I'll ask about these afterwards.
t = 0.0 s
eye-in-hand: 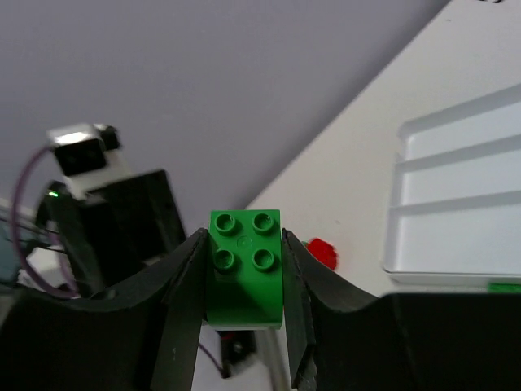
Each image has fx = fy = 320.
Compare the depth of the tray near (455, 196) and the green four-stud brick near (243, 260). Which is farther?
tray
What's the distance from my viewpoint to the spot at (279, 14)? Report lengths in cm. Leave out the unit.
63.4
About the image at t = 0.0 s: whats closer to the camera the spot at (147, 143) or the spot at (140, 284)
spot at (140, 284)
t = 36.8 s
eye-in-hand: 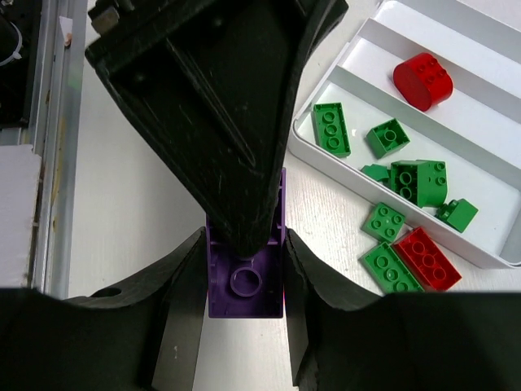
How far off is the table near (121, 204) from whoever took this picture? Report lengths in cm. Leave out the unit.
35.1
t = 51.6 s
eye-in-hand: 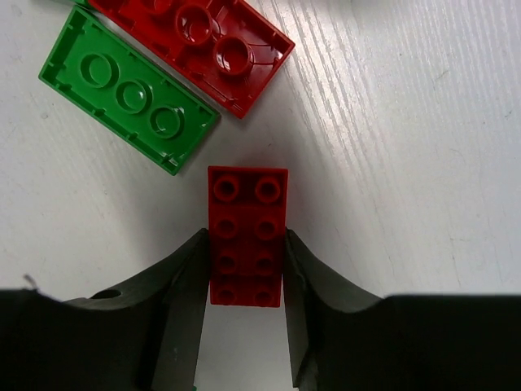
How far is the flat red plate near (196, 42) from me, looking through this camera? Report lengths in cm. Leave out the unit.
10.7
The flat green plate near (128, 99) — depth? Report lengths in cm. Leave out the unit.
12.8
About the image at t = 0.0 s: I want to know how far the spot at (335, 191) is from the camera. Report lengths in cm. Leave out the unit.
64.7
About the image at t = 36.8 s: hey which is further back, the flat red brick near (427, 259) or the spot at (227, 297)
flat red brick near (427, 259)
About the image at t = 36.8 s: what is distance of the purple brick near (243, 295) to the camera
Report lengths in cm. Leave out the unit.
12.8
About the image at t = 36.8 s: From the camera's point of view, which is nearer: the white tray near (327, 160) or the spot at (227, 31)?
spot at (227, 31)
